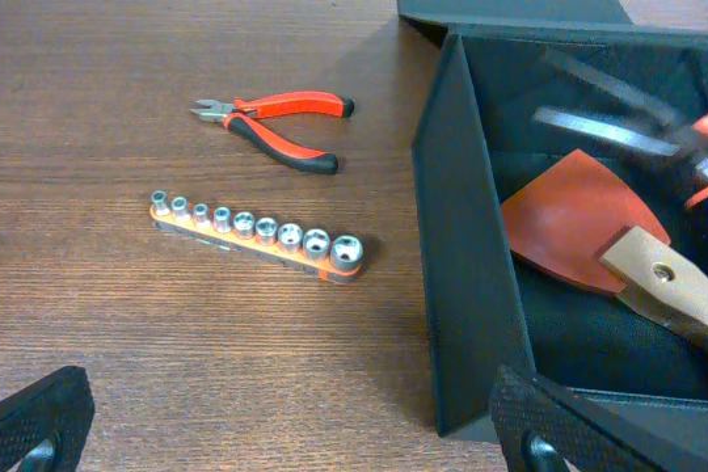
**Which side edge of the image does the orange-and-black handle seen at (307, 159) manage to be nearer to than the wooden handle seen at (668, 293), left or right?**
Left

**A speaker who always confuses left and right asks for 'the left one' of the wooden handle seen at (668, 293) and the orange-and-black handle seen at (307, 159) in this picture. Which do they actually want, the orange-and-black handle seen at (307, 159) or the wooden handle seen at (668, 293)?**
The wooden handle

**Trimming the image from the top edge downward, which of the wooden handle seen at (668, 293) or the orange-and-black handle seen at (307, 159) stays visible longer?**
The wooden handle

